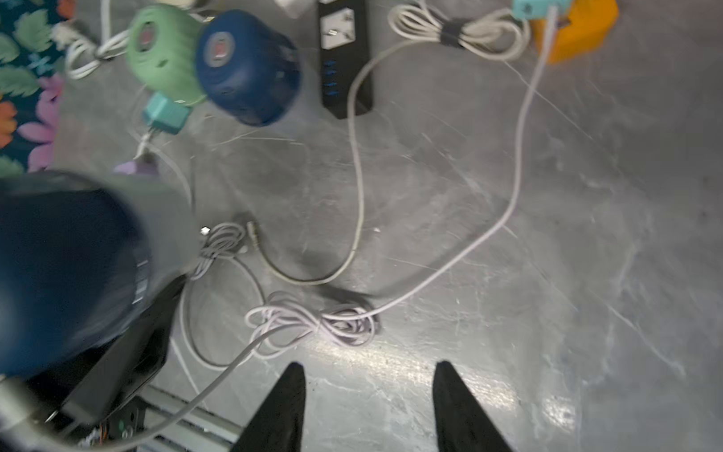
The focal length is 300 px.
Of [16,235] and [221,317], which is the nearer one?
[16,235]

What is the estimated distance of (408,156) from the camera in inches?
11.92

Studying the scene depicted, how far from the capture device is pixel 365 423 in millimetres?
311

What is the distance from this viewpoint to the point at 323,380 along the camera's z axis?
33.0 centimetres

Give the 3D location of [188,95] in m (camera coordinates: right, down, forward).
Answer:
(-0.180, -0.127, 0.302)

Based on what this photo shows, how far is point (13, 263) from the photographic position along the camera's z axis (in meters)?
0.119

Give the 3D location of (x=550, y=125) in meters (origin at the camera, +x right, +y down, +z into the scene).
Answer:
(0.164, -0.082, 0.257)

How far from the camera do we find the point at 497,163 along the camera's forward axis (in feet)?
0.893

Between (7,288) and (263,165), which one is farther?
(263,165)

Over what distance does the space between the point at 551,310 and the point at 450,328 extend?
8.4 cm

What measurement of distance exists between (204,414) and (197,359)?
2.46 inches

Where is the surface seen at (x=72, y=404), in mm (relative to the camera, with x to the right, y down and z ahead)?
(-157, 90, 168)

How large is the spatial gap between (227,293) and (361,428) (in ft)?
0.704

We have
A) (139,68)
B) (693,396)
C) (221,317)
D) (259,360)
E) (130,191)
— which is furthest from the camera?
(221,317)

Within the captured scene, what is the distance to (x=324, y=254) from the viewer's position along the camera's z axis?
33.5 centimetres

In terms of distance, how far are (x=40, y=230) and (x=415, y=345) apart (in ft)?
0.897

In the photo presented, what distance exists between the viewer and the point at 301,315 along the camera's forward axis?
33.6cm

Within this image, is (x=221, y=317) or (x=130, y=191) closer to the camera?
(x=130, y=191)

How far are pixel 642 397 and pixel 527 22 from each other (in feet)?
0.957

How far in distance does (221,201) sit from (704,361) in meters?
0.479

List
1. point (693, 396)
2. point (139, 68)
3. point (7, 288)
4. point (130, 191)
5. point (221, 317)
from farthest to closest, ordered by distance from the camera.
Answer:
point (221, 317), point (139, 68), point (693, 396), point (130, 191), point (7, 288)

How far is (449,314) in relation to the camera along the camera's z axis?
28.4 centimetres

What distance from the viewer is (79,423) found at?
17.7 cm
